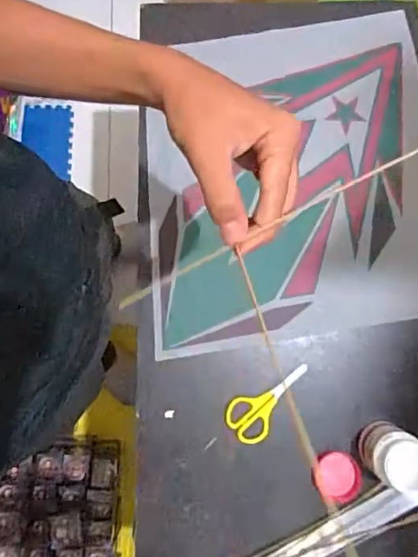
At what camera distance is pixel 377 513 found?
0.655m

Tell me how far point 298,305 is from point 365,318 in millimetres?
83

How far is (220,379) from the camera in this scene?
2.170ft

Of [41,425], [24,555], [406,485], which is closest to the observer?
[41,425]

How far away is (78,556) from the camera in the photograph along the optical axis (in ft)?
4.089

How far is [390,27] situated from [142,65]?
1.588ft

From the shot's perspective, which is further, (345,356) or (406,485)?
(345,356)

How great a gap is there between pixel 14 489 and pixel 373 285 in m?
0.920

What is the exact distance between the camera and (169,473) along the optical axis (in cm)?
65.3

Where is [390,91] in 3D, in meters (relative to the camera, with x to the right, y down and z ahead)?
(0.247, -0.255, 0.668)

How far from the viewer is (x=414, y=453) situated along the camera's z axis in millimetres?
592

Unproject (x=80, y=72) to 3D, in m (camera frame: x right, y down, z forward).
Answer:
(-0.093, -0.149, 0.347)

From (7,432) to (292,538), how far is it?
37.6 centimetres

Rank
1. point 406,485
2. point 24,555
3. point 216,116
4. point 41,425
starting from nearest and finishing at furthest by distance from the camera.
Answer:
point 216,116, point 41,425, point 406,485, point 24,555

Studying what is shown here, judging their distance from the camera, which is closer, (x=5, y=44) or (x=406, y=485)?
(x=5, y=44)

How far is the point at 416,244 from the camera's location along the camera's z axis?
0.672 metres

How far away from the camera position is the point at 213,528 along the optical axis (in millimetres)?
649

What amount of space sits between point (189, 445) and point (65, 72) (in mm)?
470

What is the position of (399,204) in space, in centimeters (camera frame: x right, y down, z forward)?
(24.8, -10.1, 66.6)

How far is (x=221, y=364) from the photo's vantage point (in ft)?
2.169

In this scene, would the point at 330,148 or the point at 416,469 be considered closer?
the point at 416,469

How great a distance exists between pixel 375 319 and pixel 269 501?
0.248 m

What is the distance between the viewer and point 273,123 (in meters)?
0.318
